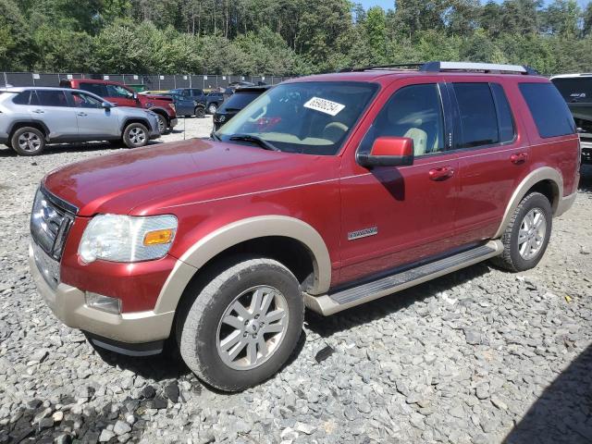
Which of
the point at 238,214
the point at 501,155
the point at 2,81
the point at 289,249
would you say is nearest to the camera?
the point at 238,214

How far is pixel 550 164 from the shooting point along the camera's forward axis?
4.69m

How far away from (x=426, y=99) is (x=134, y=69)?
5154 centimetres

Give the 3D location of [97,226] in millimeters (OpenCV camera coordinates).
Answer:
(-1038, 22, 2531)

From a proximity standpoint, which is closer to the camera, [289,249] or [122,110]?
[289,249]

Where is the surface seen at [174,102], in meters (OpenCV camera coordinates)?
(-5.88, -5.79, 23.38)

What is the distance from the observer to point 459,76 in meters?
4.02

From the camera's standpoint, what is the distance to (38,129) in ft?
38.0

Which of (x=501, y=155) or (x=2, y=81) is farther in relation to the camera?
(x=2, y=81)

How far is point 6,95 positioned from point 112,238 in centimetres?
1089

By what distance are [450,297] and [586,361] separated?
118cm

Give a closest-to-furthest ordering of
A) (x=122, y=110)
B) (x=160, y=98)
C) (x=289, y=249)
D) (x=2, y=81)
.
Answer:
(x=289, y=249), (x=122, y=110), (x=160, y=98), (x=2, y=81)

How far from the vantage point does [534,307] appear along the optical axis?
4.18 m

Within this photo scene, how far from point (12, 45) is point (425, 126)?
50664 millimetres

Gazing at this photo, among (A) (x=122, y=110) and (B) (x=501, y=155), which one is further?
(A) (x=122, y=110)

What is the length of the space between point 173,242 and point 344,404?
1.42 meters

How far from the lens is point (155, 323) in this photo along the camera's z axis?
256 centimetres

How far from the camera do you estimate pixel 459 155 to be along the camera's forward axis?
12.6 feet

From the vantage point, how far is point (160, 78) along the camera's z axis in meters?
41.2

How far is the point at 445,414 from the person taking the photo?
2855mm

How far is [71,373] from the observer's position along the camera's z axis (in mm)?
3137

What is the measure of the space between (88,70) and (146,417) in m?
50.6

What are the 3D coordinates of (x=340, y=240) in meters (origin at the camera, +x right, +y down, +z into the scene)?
(0.30, 0.13, 3.19)
